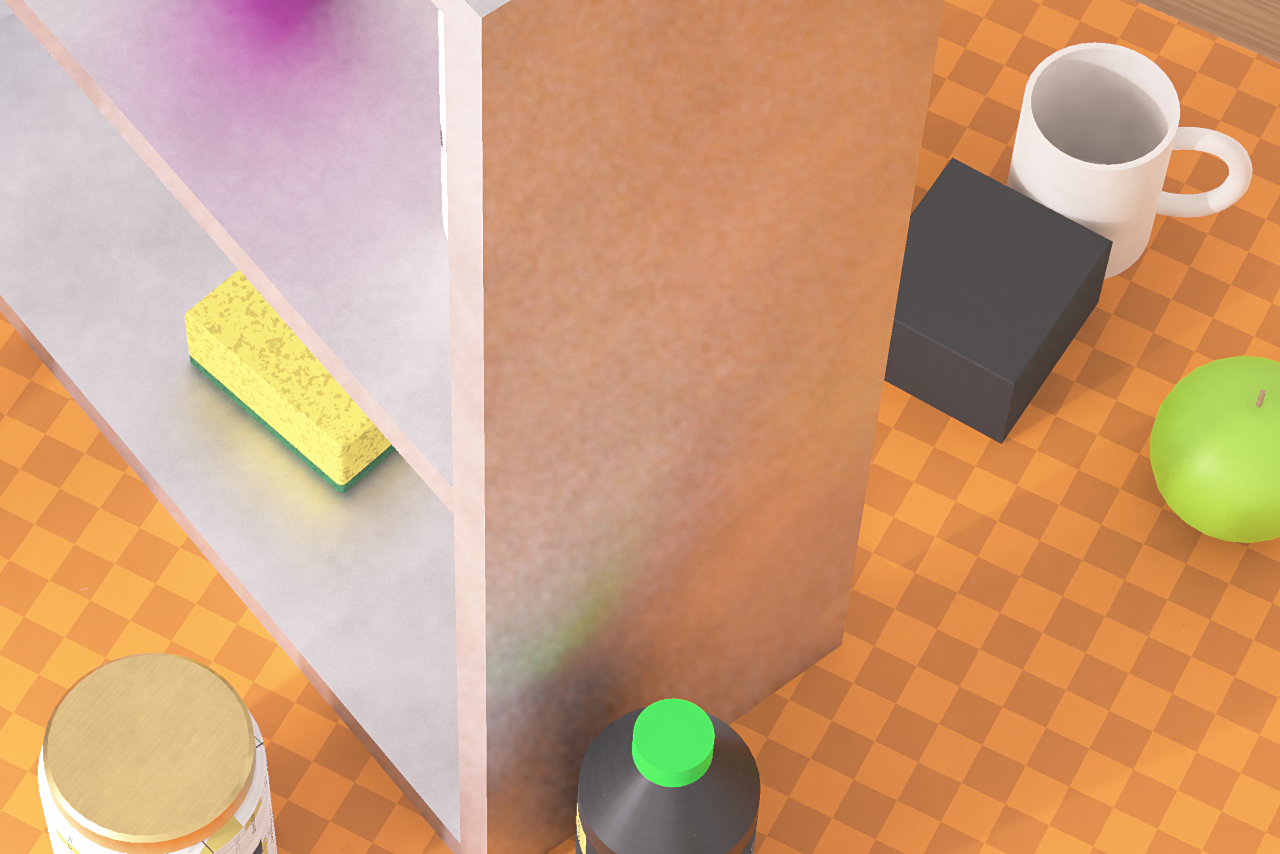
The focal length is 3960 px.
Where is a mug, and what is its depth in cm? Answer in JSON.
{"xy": [1112, 127], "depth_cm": 174.2}
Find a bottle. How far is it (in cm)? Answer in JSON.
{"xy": [667, 785], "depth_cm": 146.3}
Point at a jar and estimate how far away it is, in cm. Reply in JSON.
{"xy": [155, 763], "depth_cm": 146.5}
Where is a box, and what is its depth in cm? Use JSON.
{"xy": [989, 298], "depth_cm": 167.3}
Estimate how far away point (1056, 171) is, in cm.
167.6
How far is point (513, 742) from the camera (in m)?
1.479
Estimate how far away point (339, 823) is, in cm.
159.5
